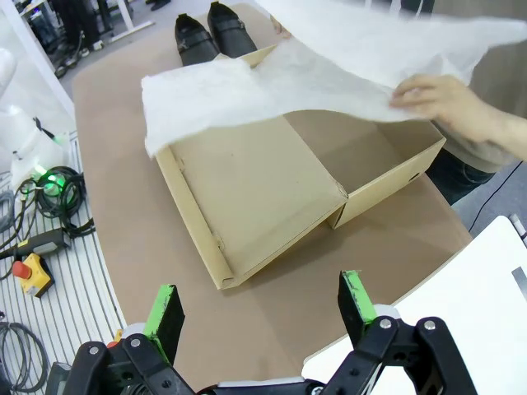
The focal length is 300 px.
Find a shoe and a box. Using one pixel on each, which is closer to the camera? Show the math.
Shoe: pixel (233, 40), depth ≈ 61.2 cm
Box: pixel (253, 185), depth ≈ 44.2 cm
Comparison: 44.2 < 61.2
Closer to the camera: box
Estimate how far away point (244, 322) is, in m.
0.419
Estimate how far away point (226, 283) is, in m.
0.427
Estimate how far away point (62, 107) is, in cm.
153.9
